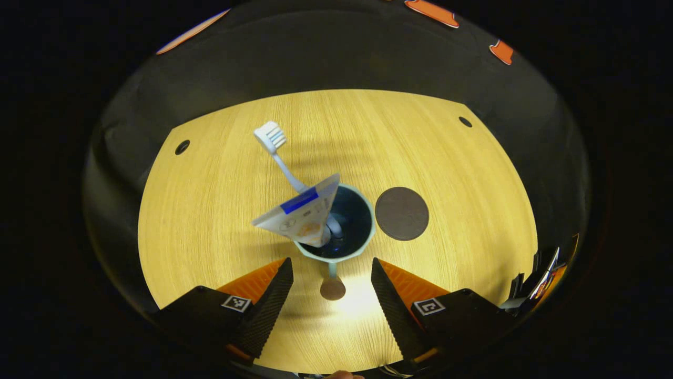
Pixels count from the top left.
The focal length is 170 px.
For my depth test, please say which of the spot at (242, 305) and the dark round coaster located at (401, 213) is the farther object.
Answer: The dark round coaster located at (401, 213).
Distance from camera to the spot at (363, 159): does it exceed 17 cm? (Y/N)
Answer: Y.
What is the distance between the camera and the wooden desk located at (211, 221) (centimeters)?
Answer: 28.0 cm.
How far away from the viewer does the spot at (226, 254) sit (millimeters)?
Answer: 253 mm.
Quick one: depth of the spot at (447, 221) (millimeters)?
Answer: 293 mm.
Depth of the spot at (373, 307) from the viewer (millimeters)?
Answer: 217 mm.
